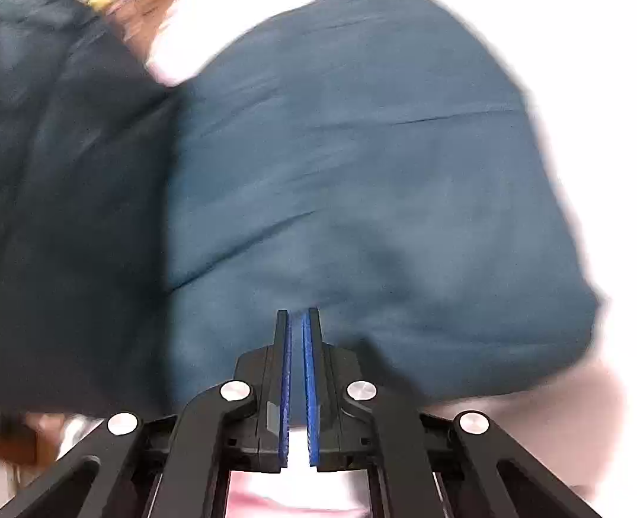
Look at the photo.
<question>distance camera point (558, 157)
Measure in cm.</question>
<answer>About 14.9 centimetres.</answer>
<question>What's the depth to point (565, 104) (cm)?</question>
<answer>Estimated at 15.1 centimetres.</answer>
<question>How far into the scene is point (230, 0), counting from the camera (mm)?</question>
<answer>Looks like 452 millimetres.</answer>
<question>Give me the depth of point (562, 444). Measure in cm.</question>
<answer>It's 10.9 centimetres away.</answer>
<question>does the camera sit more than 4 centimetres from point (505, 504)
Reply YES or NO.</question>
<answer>YES</answer>
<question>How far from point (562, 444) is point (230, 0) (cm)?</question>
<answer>Straight line: 63.7 centimetres.</answer>
